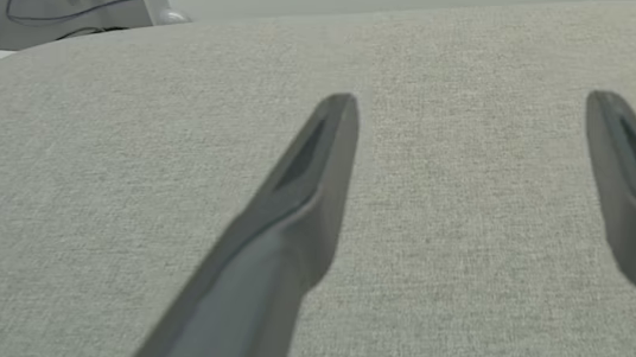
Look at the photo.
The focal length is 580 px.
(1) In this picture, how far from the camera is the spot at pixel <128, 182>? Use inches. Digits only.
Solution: 12.3
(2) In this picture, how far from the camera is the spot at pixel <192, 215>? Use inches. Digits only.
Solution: 11.1
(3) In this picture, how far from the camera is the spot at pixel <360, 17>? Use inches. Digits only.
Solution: 16.6
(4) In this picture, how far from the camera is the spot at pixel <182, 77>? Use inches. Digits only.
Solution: 15.0
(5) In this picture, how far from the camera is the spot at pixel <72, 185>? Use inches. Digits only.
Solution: 12.6
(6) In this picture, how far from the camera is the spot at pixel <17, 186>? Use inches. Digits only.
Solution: 13.0
